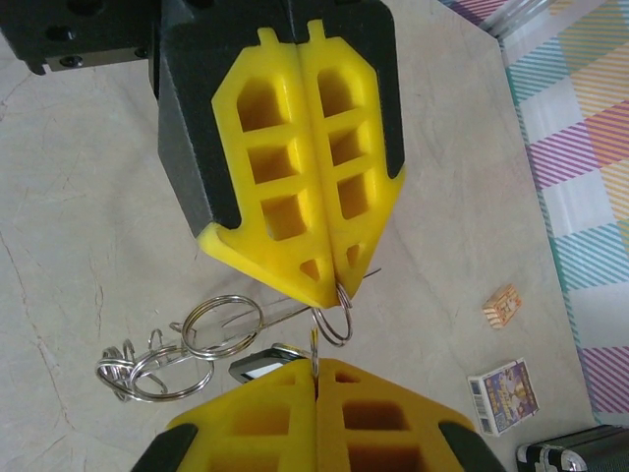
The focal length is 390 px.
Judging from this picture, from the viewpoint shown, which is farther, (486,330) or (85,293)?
(486,330)

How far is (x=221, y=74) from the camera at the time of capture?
0.074 m

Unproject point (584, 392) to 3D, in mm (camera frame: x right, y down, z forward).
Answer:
(376, 213, 525)

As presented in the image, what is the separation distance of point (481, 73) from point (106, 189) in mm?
619

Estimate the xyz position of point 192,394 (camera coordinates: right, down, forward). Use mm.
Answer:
(-80, 106, 260)

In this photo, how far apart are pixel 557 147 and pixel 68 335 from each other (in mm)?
730

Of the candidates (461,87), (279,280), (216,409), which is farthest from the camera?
(461,87)

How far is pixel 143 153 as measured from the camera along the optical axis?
0.953 ft

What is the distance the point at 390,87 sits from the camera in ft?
0.307

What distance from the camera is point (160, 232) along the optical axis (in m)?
0.281

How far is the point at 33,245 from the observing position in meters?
0.236

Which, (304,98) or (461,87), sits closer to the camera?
(304,98)

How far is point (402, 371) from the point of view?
36.5cm

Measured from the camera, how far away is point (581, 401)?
515mm

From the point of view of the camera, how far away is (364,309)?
36.2 centimetres

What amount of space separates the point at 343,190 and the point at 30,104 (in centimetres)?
26.3

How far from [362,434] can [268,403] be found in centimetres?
1.9

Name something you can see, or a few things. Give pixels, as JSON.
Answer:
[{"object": "keyring", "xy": [334, 323]}]
